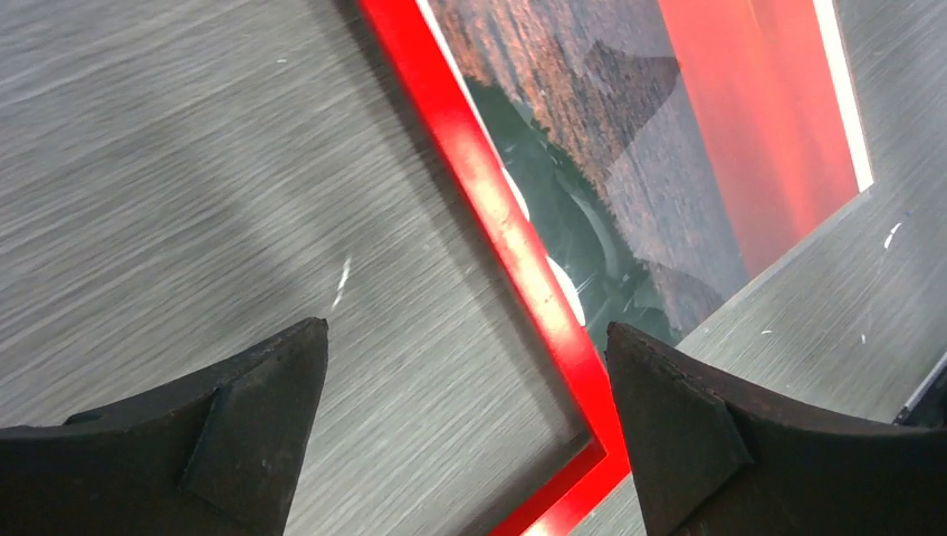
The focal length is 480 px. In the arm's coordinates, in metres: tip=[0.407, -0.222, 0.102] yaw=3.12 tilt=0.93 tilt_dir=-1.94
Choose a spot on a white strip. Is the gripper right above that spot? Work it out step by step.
White strip: at (857, 145)
Spot straight below the gripper: (394, 305)
Offset right in the picture ≈ 0.357 m
Offset up in the picture ≈ 0.110 m
Picture right, in the arm's axes = (cos(yaw), sin(yaw)) = (cos(3.12), sin(3.12)) = (-1.000, 0.022)
Picture up, in the arm's axes = (-sin(yaw), cos(yaw)) = (-0.022, -1.000)
Move = offset right · picture right + offset up · picture up = 0.357 · (-1.000, 0.022) + 0.110 · (-0.022, -1.000) = (-0.359, -0.102) m
Target = tip + move = (0.407, -0.222) + (-0.359, -0.102) = (0.048, -0.324) m
Distance to move = √((-0.359)² + (-0.102)²) = 0.373 m
Lined up (within 0.02 m)? 0.373 ≥ 0.02, so no
